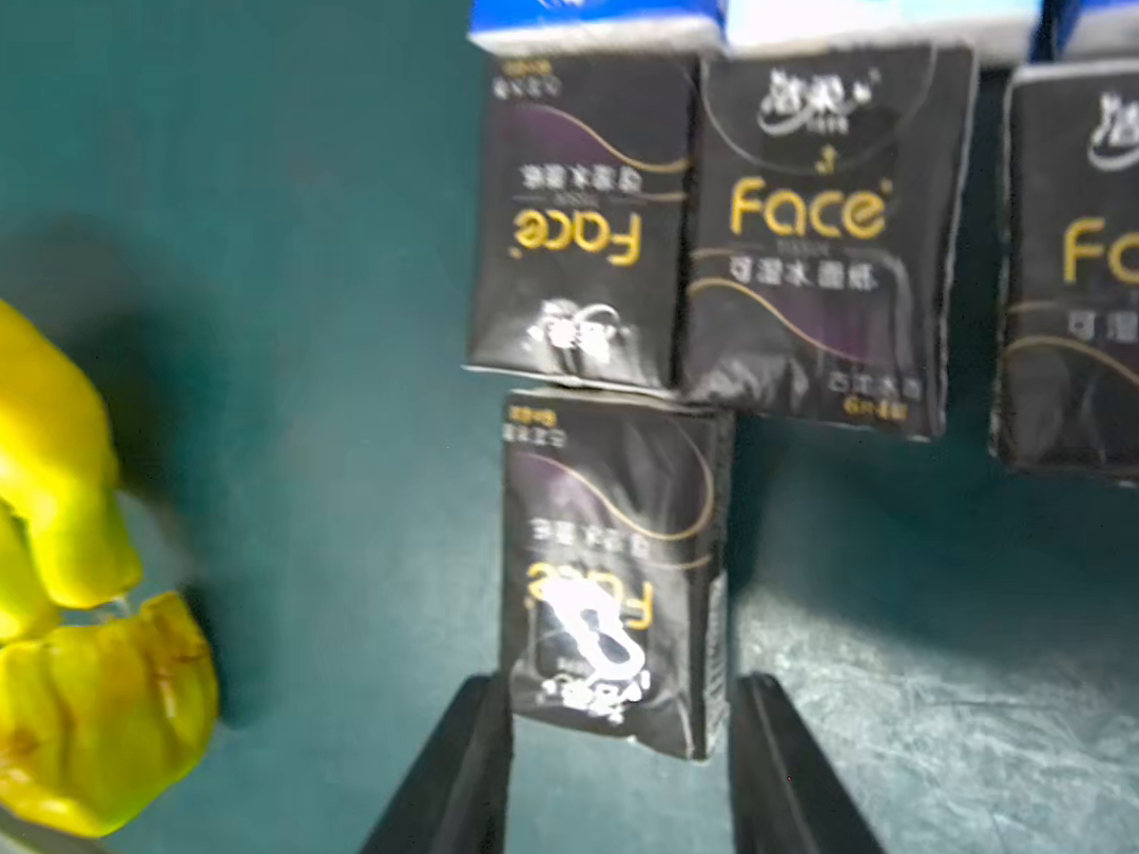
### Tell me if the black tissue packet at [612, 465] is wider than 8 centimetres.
No.

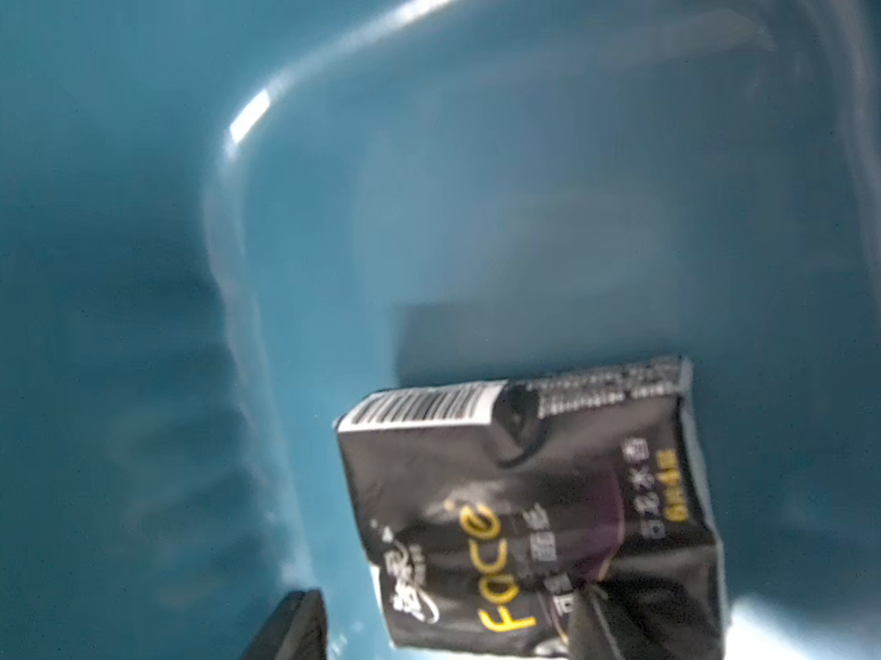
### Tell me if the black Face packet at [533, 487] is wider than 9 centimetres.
No.

